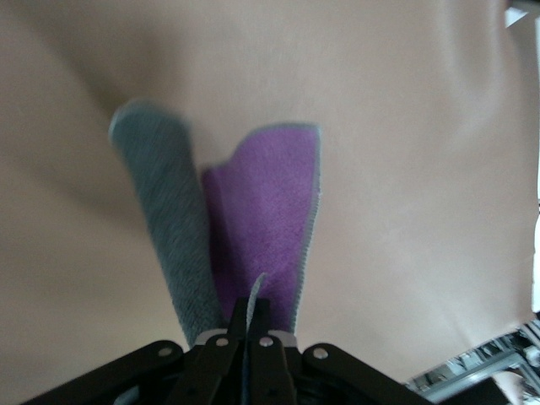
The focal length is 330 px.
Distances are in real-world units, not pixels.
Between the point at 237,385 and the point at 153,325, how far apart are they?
0.481 meters

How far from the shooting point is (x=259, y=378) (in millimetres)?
93

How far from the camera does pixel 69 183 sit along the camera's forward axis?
1.107ft

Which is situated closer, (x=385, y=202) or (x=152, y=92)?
(x=152, y=92)

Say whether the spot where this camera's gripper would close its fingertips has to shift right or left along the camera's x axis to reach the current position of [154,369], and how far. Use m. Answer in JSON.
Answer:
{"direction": "left", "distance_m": 0.027}

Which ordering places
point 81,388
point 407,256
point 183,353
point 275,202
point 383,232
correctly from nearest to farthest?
point 81,388, point 183,353, point 275,202, point 383,232, point 407,256

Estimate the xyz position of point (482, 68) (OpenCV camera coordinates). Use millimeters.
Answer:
(249, -163, 385)

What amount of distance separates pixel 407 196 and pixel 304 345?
0.435 m

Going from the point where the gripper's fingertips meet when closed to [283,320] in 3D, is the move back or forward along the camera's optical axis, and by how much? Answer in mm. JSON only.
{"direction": "back", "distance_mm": 24}

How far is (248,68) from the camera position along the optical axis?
31.3 cm

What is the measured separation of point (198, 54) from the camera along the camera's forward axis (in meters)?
0.293

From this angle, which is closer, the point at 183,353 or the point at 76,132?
the point at 183,353

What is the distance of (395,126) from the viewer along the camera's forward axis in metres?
0.407

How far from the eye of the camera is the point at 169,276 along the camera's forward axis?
0.544ft

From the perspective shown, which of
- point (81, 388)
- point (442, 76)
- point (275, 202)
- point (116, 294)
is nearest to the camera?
point (81, 388)

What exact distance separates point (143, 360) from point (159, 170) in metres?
0.119

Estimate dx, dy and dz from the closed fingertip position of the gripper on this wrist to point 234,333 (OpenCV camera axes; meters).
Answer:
(-0.005, -0.012, -0.037)

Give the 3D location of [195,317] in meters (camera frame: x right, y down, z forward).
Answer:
(-0.035, 0.051, 0.148)

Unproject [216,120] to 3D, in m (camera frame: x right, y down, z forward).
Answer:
(-0.058, -0.089, 0.338)

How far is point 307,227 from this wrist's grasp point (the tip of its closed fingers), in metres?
0.060

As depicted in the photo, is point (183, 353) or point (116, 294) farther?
point (116, 294)

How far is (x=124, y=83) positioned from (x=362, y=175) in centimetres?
30.7

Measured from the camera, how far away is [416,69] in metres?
0.363

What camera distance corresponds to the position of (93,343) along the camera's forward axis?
1.726 ft

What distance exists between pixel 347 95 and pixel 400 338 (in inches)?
30.13

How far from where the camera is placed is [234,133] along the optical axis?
1.160 feet

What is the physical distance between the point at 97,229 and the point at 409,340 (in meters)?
0.867
